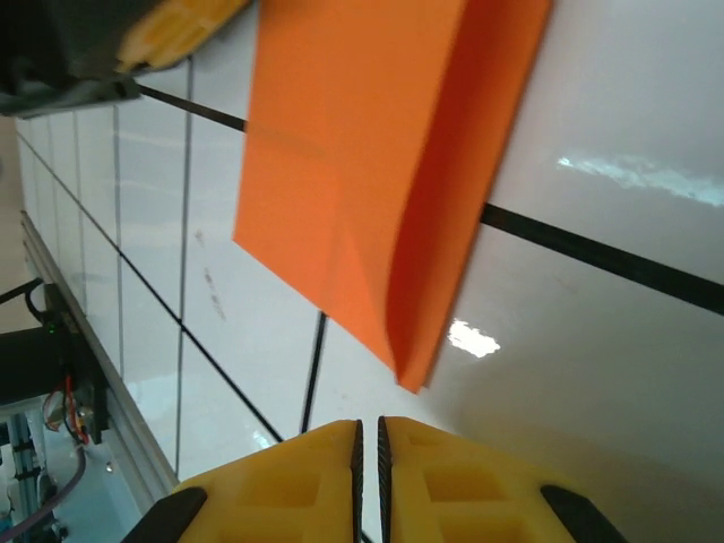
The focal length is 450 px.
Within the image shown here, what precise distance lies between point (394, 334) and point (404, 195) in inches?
1.26

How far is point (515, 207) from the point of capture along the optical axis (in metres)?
0.082

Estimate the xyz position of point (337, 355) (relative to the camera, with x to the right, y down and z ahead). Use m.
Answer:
(-0.007, 0.023, 0.127)

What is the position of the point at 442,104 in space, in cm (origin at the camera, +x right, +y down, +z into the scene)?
(1.6, -3.4, 8.9)

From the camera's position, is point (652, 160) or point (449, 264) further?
point (449, 264)

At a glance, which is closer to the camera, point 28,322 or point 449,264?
point 449,264

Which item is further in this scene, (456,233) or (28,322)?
(28,322)

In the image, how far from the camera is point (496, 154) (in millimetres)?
82

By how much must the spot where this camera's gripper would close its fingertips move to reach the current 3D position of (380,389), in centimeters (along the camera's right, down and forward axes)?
(0.3, -0.5, 2.2)

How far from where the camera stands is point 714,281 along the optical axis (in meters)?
0.061

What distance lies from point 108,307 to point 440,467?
318 mm

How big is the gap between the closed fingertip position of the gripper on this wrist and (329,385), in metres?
0.040

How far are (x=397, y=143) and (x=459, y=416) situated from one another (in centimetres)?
6.2

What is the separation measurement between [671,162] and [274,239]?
10.8 cm

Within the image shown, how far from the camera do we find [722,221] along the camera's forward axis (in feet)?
0.196

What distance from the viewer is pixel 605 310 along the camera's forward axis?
72mm

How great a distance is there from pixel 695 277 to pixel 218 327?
16.3 centimetres

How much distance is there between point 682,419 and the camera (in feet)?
0.218

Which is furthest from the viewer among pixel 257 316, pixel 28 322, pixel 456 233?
pixel 28 322

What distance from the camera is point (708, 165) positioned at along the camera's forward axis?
0.060 m

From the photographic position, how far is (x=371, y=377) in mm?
117

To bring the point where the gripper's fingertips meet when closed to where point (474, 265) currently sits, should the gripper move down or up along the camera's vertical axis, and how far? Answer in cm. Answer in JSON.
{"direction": "up", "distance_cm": 3.7}

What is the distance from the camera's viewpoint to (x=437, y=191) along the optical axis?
9.3cm

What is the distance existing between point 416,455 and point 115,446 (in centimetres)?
35.6

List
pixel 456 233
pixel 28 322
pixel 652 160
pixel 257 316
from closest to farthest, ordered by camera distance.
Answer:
pixel 652 160 → pixel 456 233 → pixel 257 316 → pixel 28 322

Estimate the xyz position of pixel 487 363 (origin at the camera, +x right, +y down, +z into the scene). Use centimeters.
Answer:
(2.5, 1.8, 9.0)

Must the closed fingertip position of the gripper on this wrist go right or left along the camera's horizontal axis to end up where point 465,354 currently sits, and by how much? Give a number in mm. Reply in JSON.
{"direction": "right", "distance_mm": 20}
